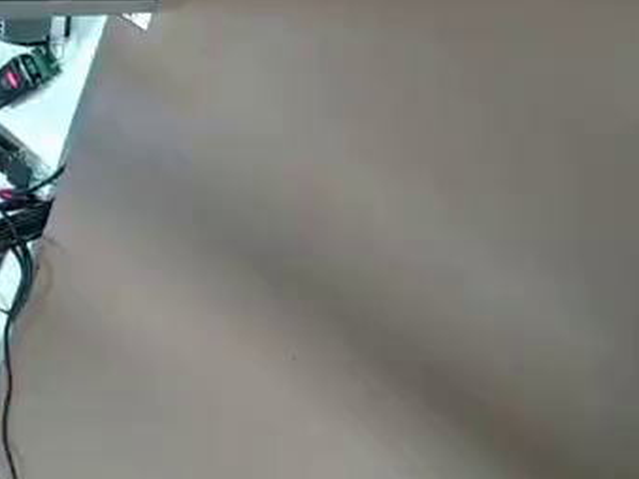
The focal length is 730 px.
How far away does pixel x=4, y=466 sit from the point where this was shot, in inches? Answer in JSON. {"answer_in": 37.1}
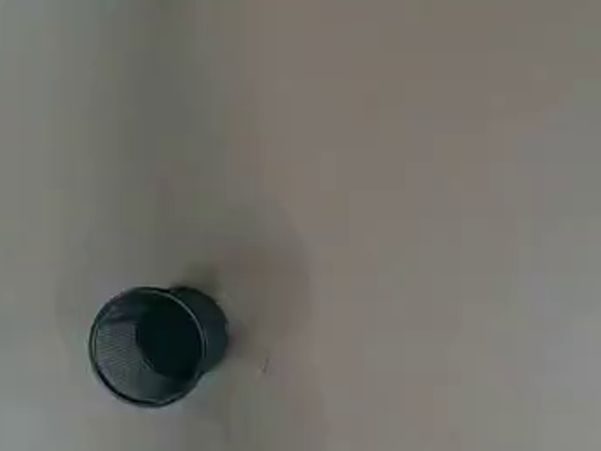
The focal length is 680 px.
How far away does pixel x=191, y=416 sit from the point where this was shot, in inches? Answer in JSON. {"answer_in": 23.4}
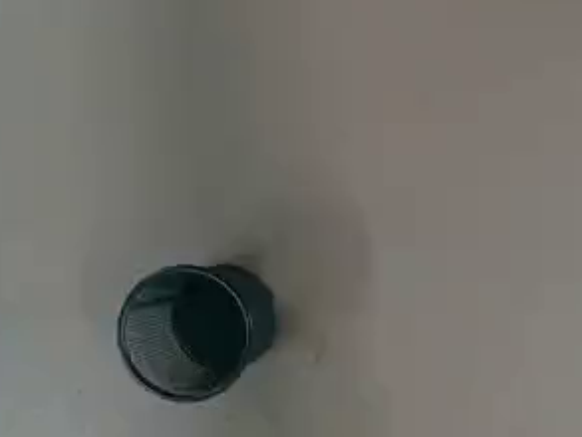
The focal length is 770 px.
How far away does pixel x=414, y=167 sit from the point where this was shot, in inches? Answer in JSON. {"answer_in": 23.0}
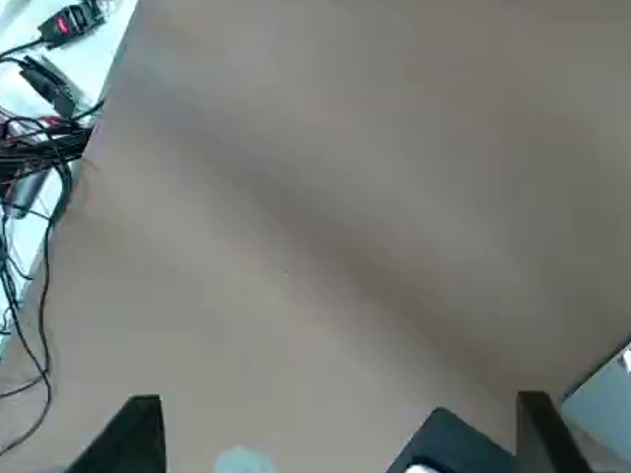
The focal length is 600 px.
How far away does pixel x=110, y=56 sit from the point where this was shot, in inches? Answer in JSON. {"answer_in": 28.1}
